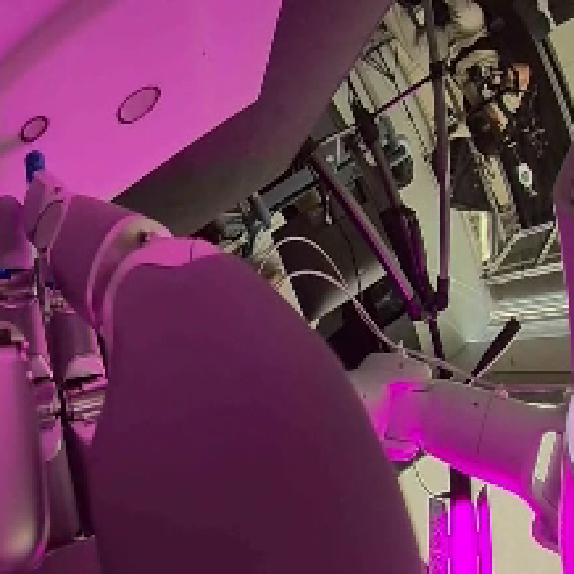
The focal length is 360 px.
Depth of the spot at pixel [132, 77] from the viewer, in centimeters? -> 12.5
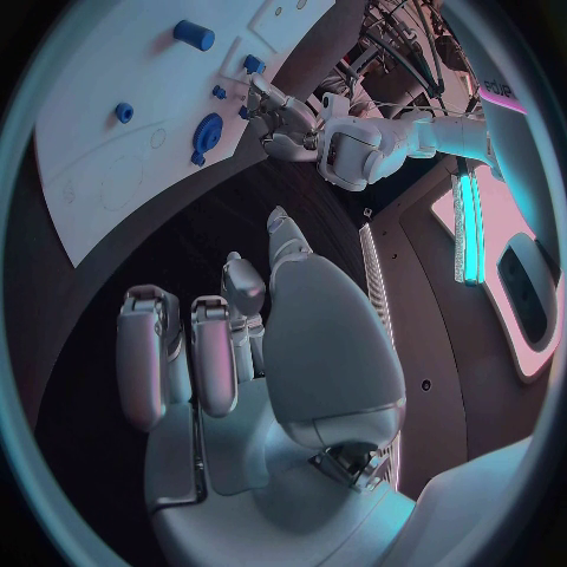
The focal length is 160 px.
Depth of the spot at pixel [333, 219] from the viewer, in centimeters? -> 186.4
